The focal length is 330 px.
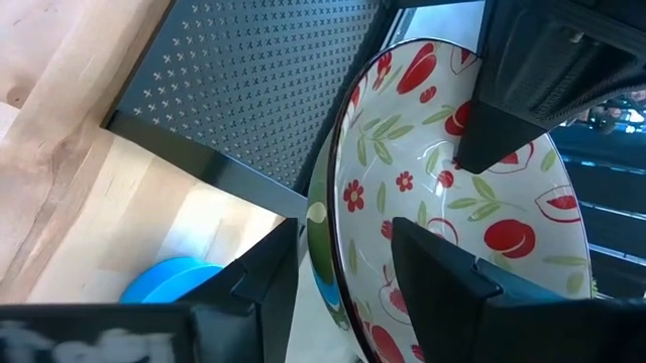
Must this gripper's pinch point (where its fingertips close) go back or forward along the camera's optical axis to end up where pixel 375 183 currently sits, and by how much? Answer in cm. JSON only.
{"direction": "forward", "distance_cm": 2.2}

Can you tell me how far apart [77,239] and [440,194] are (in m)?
0.26

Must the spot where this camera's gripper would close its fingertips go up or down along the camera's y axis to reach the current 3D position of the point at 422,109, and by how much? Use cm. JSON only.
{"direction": "up", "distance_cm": 4.6}

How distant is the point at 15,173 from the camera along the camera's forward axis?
0.693ft

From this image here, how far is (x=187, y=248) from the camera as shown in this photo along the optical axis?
1.042 ft

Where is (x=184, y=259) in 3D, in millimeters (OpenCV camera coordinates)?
(-128, 74, 306)

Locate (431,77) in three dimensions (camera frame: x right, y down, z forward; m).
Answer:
(0.040, -0.038, 0.120)

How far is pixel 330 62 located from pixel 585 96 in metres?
0.32

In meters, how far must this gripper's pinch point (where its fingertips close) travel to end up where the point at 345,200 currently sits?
0.02

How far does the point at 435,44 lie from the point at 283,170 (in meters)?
0.28

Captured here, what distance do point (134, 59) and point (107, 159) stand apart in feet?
0.26

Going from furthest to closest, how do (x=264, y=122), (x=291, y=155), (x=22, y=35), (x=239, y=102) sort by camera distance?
1. (x=291, y=155)
2. (x=264, y=122)
3. (x=239, y=102)
4. (x=22, y=35)

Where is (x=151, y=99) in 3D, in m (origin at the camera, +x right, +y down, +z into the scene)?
(-0.134, -0.064, 0.258)

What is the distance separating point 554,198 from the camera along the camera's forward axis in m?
0.13

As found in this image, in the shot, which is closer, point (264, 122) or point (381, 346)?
point (381, 346)

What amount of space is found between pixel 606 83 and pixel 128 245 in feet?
1.05

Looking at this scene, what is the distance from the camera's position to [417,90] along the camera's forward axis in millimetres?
122

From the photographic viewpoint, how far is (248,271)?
0.224 feet

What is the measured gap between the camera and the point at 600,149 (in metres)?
3.56

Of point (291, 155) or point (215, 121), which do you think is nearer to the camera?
point (215, 121)

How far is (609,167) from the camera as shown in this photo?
3536mm

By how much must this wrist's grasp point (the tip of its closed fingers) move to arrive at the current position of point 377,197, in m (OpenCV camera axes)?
(0.012, -0.012, 0.023)

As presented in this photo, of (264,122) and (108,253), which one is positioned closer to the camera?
(108,253)

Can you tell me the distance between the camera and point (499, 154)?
13.3 cm

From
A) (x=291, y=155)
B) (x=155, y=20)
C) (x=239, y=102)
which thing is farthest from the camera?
(x=291, y=155)

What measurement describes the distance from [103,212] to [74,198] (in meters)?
0.02

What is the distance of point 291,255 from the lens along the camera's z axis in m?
0.09
